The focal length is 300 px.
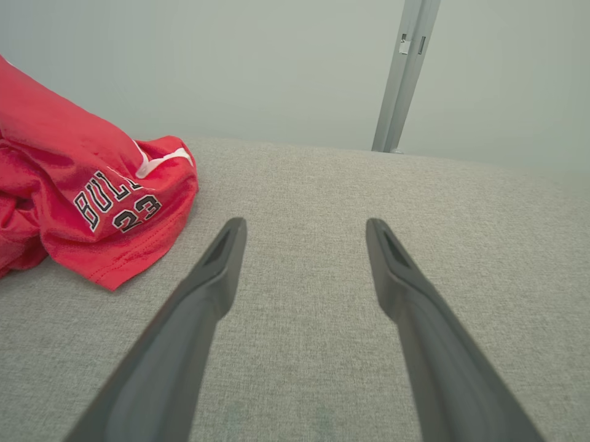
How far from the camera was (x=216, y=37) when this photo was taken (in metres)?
0.573

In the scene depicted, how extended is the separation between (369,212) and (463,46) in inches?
21.89

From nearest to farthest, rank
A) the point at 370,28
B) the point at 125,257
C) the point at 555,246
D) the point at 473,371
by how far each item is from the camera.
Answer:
1. the point at 473,371
2. the point at 125,257
3. the point at 555,246
4. the point at 370,28

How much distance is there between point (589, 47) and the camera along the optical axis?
0.598 m

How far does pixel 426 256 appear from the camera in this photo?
9.69 inches

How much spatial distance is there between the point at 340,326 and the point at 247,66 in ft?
1.917

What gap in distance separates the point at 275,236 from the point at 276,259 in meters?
0.025

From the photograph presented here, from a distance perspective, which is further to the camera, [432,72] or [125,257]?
[432,72]

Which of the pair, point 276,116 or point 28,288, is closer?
point 28,288

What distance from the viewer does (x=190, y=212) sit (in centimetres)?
26.6

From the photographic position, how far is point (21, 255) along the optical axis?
200 mm

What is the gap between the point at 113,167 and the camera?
0.667 feet

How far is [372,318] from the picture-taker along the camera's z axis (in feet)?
0.652

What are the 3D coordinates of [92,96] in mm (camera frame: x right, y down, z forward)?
(-432, -267, 623)

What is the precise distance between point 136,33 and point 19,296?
56.5cm

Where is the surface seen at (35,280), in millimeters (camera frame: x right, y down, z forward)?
(-176, 41, 200)

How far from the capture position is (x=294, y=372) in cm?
17.0

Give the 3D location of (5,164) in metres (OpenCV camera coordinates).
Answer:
(-0.190, -0.037, 0.189)

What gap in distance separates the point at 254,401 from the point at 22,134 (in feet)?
0.692

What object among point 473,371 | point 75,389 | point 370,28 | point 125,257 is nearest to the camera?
point 473,371

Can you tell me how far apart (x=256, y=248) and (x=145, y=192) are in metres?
0.090

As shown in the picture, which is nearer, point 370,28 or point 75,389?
point 75,389

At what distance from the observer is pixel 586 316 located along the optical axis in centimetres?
21.2
